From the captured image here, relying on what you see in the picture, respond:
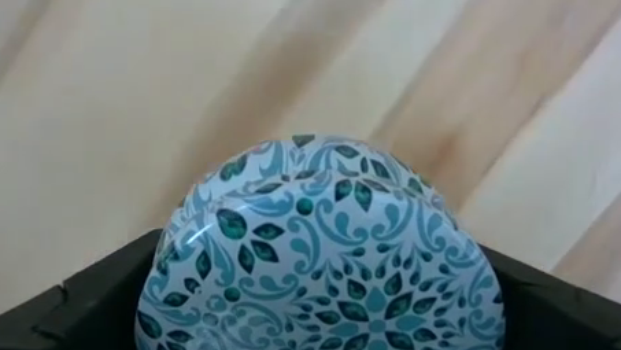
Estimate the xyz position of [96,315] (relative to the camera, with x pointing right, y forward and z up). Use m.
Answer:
(-0.033, 0.065, -0.021)

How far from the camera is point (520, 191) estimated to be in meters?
0.176

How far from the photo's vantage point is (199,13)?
0.127 metres

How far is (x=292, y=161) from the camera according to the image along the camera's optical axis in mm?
75

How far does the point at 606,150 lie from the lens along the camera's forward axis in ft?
0.594

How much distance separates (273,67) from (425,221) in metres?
0.083

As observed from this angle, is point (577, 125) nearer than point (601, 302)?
No

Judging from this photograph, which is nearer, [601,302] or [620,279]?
[601,302]

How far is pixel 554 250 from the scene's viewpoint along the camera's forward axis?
0.189 meters

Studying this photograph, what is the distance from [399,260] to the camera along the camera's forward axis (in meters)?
0.071

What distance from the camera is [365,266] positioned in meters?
0.071

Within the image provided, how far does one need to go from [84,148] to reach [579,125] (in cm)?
17.4

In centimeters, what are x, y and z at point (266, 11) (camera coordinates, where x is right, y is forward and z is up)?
(-1.3, 13.2, 4.9)

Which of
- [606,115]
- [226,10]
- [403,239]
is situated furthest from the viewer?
[606,115]

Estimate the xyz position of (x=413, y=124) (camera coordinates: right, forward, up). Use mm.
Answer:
(34, 156, 17)

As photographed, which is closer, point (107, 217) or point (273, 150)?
point (273, 150)

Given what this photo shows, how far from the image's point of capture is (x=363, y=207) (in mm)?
68

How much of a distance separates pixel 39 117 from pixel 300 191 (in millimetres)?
98

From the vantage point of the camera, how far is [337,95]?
0.146m

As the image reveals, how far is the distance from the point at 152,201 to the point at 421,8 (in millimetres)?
106

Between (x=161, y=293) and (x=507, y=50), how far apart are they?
14.0 centimetres

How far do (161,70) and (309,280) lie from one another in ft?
0.286

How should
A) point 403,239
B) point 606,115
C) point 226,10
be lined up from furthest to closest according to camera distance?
point 606,115, point 226,10, point 403,239
